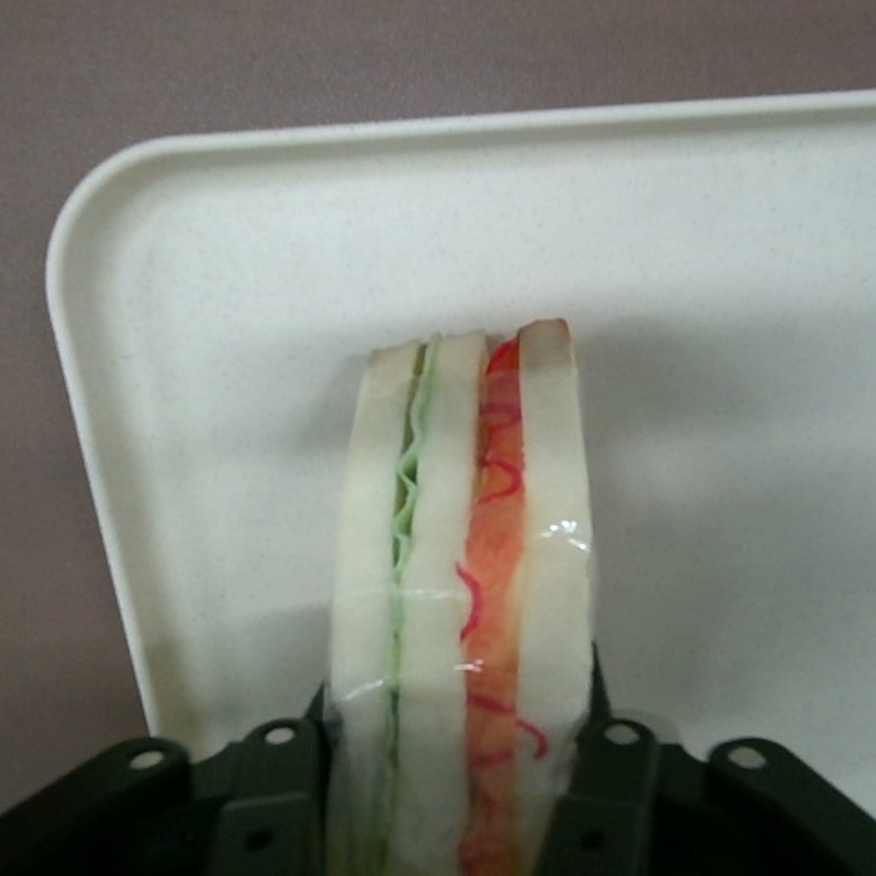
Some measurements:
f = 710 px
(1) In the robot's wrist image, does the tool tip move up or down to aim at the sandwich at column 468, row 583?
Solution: Needs to go up.
